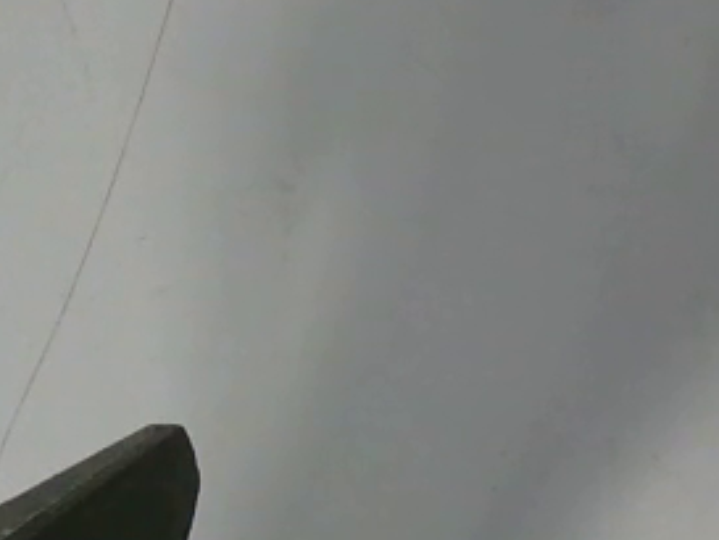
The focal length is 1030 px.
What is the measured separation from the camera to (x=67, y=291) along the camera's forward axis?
273 mm

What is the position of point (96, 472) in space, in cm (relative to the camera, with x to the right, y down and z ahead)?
(-3.0, 2.4, 12.4)

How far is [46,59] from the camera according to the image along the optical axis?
0.265m

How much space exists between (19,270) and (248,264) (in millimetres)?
62

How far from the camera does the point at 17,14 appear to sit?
265 millimetres

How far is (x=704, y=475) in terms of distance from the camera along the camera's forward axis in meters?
0.235

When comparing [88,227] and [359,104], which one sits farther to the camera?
[88,227]

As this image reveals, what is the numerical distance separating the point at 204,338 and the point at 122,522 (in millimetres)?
140

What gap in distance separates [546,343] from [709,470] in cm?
4.9

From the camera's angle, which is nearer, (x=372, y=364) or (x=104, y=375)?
(x=372, y=364)

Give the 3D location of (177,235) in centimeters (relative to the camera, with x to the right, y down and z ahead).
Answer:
(-4.4, -0.8, 26.2)

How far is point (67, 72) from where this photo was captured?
0.264 meters

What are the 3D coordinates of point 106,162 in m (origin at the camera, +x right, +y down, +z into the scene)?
(-0.061, -0.026, 0.264)

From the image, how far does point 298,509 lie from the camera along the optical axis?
0.868 feet

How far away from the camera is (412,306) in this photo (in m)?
0.249

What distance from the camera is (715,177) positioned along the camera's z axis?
225 millimetres

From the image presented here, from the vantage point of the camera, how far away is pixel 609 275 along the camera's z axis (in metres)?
0.235

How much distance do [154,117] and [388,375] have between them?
0.084 m

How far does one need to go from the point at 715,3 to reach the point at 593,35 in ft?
0.089

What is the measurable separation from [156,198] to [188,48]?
1.46 inches
